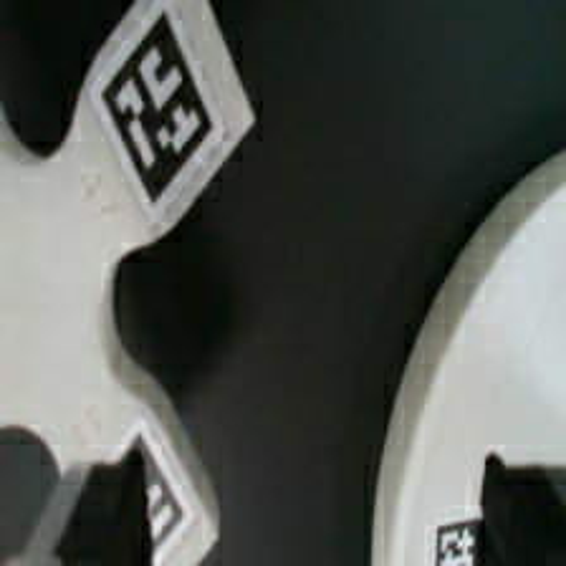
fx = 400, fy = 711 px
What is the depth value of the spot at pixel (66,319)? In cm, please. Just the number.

10.9

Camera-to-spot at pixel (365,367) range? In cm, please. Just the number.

16.6

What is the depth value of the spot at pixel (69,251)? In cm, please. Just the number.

10.6

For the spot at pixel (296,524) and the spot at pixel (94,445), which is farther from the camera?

spot at pixel (296,524)

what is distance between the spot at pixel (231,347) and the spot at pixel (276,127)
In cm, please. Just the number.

5.1

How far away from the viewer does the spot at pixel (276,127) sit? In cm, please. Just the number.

14.8

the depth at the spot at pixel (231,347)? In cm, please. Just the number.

15.7

